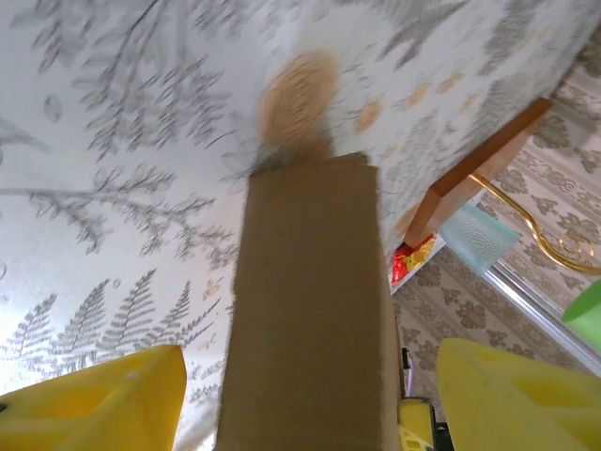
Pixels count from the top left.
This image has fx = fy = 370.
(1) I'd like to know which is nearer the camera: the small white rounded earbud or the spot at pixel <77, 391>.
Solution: no small white rounded earbud in this image
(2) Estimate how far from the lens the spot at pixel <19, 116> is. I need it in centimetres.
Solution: 8.1
